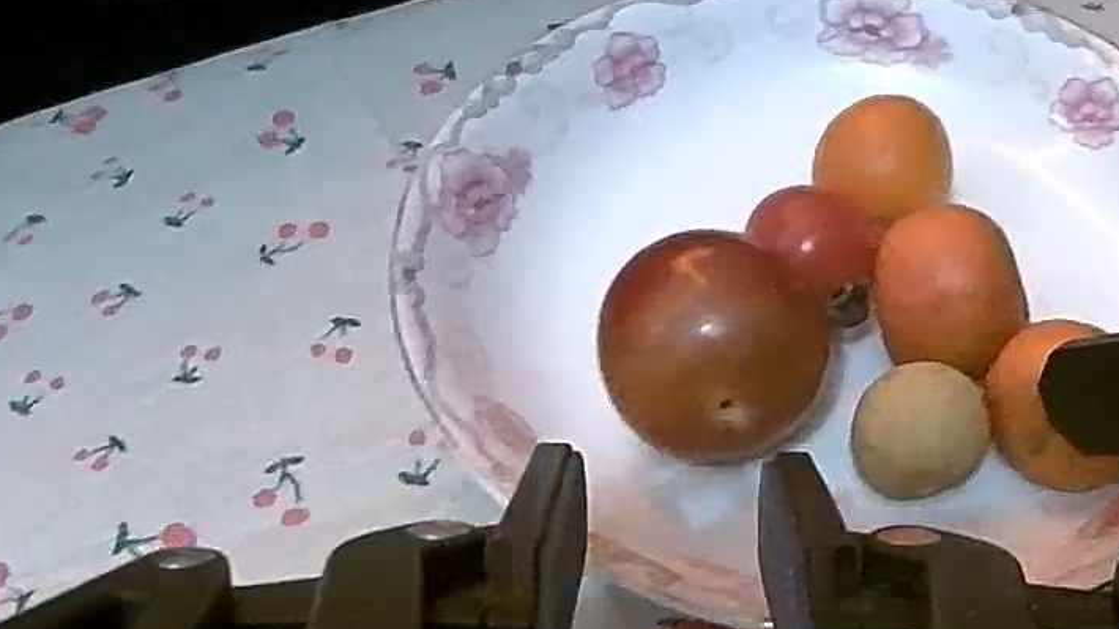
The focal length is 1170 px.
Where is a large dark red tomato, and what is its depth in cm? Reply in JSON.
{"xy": [711, 344], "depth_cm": 20.1}
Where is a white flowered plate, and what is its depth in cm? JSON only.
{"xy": [659, 115], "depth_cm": 28.4}
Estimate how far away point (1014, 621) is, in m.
0.086
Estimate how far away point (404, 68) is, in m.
0.324
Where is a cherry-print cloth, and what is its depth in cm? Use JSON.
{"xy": [107, 330], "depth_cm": 25.3}
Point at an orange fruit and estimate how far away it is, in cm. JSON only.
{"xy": [1009, 387], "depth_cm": 20.1}
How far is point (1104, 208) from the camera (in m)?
0.260
